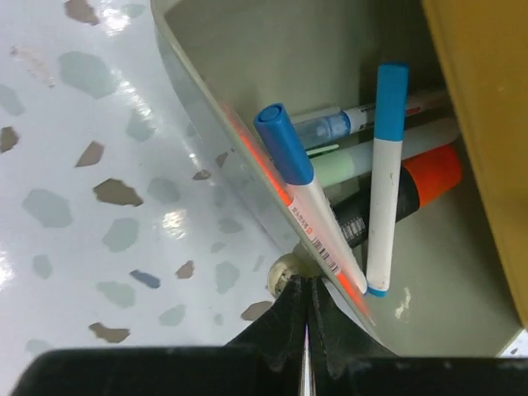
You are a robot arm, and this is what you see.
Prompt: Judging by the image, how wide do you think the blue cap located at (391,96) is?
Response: Around 1.1 centimeters

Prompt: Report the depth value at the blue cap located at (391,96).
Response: Around 15.3 centimeters

